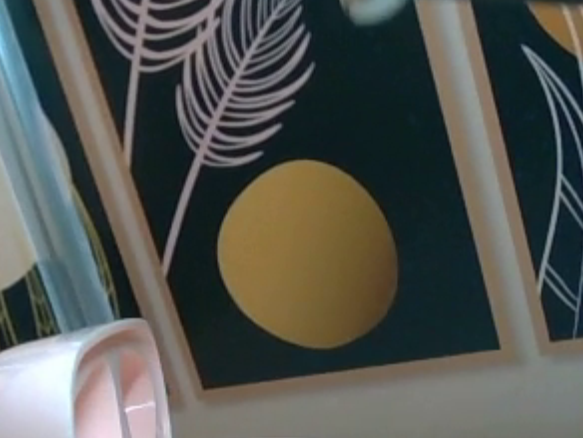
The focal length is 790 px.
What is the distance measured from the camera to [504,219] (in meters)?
0.667

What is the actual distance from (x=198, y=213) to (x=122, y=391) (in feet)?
2.255

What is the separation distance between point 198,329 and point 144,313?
0.208 ft

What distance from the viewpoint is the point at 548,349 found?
0.676 m

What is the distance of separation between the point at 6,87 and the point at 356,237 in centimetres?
37.5

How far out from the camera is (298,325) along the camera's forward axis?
757mm

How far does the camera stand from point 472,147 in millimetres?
663

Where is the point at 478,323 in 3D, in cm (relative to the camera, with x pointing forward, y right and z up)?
(69.3, 16.3, -9.1)

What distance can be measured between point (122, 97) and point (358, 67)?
0.234 meters

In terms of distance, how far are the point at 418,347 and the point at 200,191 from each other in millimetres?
251

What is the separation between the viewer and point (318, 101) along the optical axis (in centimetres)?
69.9

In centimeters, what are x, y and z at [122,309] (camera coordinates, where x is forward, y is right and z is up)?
(82.6, -17.9, -9.5)

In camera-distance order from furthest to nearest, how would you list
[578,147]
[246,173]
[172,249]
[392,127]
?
[172,249], [246,173], [392,127], [578,147]

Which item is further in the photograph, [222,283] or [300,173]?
[222,283]

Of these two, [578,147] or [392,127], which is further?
[392,127]

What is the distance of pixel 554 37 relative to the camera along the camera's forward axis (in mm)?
622

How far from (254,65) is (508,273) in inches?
11.18

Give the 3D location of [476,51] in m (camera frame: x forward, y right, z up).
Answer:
(0.644, 0.145, 0.131)

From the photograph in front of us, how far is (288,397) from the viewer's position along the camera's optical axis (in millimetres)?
776

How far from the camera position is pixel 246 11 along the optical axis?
702mm

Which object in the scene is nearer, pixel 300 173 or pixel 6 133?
pixel 300 173

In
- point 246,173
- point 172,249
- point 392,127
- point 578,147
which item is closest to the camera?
point 578,147

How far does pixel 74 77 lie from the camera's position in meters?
0.778
